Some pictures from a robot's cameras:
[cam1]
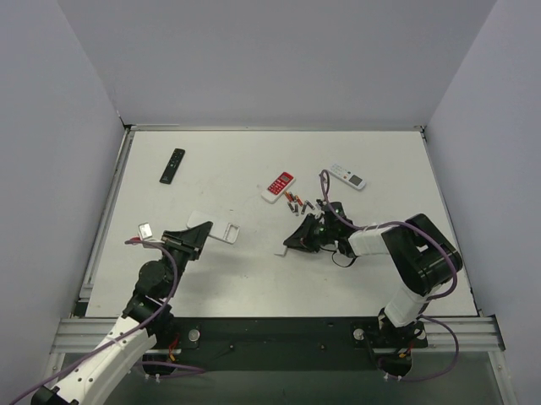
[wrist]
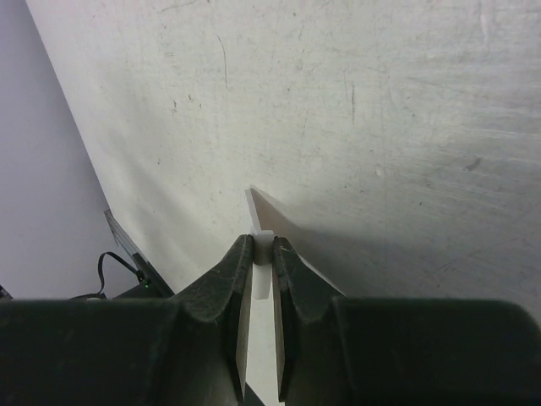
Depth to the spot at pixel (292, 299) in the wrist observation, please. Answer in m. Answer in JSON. {"result_m": 0.08}
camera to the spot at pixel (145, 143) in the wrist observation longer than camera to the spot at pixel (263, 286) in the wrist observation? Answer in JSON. {"result": true}
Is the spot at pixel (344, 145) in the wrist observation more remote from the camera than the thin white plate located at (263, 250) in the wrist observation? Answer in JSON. {"result": false}
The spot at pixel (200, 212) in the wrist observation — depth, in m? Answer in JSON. {"result_m": 0.23}
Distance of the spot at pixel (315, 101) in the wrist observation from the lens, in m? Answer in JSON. {"result_m": 0.11}
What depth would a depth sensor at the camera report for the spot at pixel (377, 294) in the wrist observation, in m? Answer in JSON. {"result_m": 0.12}
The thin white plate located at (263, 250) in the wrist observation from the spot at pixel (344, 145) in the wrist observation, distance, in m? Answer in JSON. {"result_m": 0.06}
